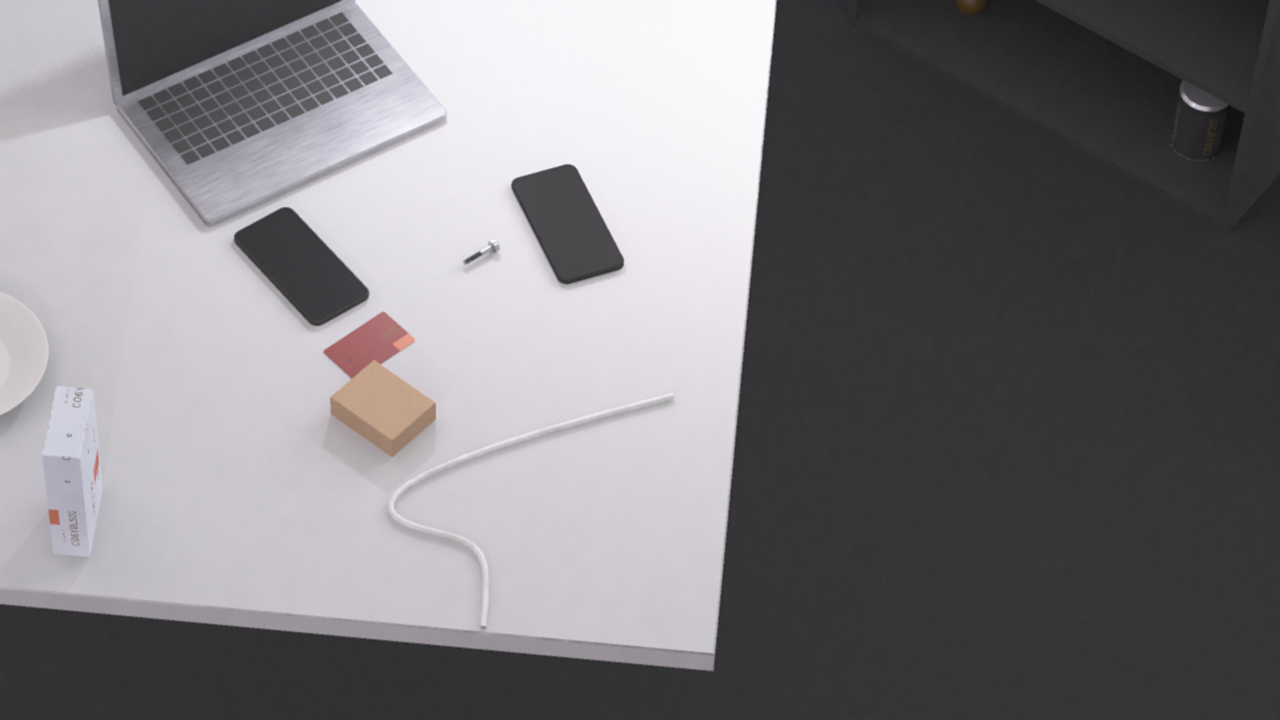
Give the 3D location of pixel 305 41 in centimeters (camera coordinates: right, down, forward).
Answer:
(-37.7, -35.9, 485.7)

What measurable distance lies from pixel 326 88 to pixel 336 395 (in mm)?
454

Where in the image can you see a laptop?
[258,93]

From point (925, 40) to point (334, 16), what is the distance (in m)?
1.46

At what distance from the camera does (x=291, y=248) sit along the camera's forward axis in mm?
4667

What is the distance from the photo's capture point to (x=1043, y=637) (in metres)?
5.49

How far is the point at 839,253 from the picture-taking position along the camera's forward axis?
231.75 inches

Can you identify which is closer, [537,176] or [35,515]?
[35,515]

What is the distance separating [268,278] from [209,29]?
12.90 inches

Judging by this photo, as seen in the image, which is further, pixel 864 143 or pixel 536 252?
pixel 864 143

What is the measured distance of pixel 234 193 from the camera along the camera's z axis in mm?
4709

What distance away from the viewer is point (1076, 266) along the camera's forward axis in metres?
5.89

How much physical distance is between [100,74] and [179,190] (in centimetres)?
20.1

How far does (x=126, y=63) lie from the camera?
4756 millimetres

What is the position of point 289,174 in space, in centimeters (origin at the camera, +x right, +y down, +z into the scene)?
(-38.5, -20.4, 473.0)

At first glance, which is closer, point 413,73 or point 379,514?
point 379,514

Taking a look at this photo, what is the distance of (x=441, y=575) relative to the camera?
4408 mm

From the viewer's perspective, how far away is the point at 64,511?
434.7cm
